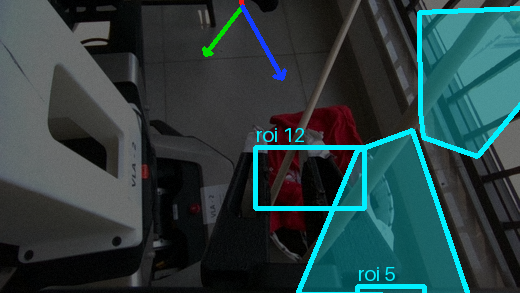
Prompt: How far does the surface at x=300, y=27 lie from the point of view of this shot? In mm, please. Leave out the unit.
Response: 1347

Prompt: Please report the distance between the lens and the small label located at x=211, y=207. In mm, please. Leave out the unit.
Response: 740

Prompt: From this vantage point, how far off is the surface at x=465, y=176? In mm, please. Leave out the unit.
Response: 798

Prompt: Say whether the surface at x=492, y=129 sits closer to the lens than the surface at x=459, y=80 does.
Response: yep

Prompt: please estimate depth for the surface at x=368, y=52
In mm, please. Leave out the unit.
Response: 1102

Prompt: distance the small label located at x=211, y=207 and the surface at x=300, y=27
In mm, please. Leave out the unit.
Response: 1042

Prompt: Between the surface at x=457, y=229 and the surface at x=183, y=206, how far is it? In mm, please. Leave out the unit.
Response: 788

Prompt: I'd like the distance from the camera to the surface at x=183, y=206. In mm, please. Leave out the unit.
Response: 742

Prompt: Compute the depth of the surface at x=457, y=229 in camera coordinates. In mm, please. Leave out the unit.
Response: 755

